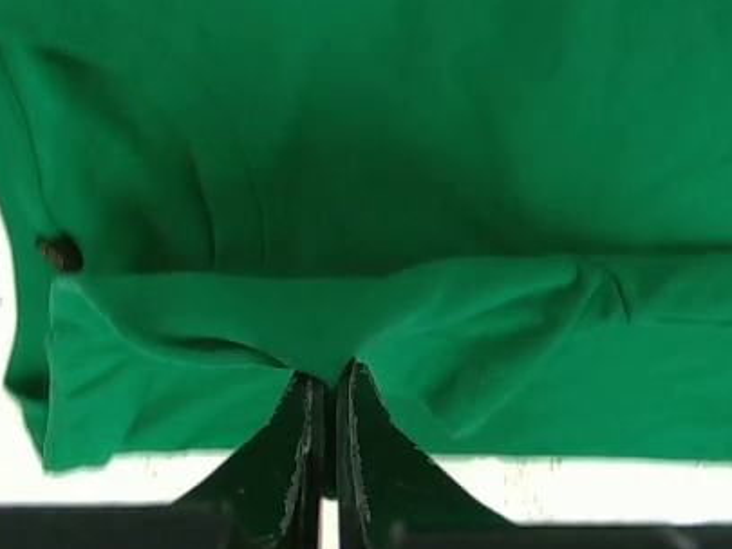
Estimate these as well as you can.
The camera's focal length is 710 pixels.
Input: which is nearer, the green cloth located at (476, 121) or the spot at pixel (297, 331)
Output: The closer one is the spot at pixel (297, 331).
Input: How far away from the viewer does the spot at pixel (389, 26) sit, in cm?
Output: It's 22.6 centimetres away.
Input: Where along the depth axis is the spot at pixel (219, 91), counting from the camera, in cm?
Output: The camera is 23.3 centimetres from the spot at pixel (219, 91).
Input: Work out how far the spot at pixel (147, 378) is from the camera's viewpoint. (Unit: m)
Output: Maybe 0.271 metres.
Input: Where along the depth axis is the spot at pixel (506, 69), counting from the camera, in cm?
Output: 23.1 centimetres, roughly.
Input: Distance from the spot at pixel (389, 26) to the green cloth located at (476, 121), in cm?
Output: Around 4.2 centimetres, point to point.
